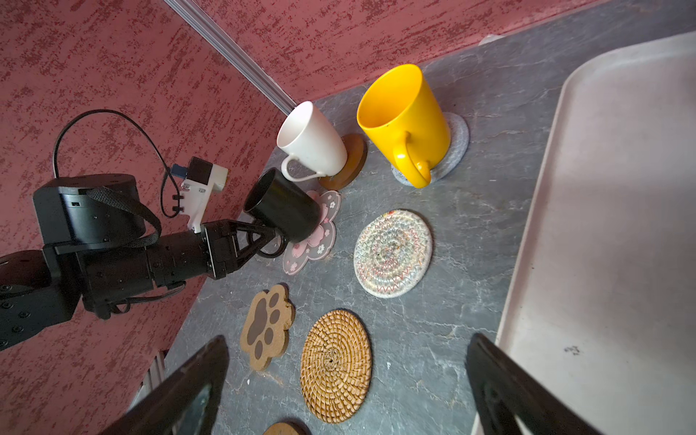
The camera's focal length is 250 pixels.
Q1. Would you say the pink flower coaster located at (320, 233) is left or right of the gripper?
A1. left

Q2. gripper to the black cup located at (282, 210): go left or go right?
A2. left

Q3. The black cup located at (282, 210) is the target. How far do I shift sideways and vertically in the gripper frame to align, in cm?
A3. left: 8.8 cm, then down: 7.7 cm

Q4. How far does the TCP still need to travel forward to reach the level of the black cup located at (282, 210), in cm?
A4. around 26.6 cm

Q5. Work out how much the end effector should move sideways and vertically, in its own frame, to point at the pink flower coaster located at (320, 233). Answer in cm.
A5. left: 3.5 cm, then down: 12.6 cm

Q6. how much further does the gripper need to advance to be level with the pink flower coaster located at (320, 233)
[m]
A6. around 0.287 m

